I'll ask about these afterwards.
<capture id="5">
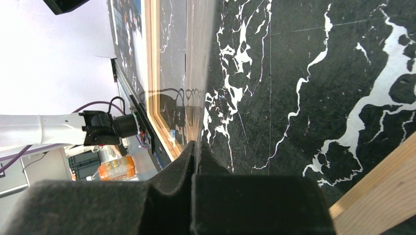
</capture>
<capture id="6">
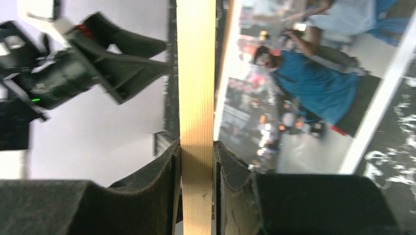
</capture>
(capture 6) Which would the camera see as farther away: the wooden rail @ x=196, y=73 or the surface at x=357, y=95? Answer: The surface at x=357, y=95.
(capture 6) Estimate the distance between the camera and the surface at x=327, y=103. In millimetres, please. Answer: Approximately 328 mm.
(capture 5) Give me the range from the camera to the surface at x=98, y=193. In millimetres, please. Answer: Approximately 32 mm.
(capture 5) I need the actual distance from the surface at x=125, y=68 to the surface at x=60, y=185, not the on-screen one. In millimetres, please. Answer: Approximately 637 mm.
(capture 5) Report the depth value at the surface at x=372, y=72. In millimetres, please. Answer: Approximately 98 mm.
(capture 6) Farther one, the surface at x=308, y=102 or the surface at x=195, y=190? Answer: The surface at x=308, y=102.
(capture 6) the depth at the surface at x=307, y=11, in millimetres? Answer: Approximately 325 mm.
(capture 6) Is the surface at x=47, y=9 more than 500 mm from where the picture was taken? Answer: No.
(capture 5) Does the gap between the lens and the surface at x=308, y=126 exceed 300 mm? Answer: No.
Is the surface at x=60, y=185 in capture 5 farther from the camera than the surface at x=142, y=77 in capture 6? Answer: No.
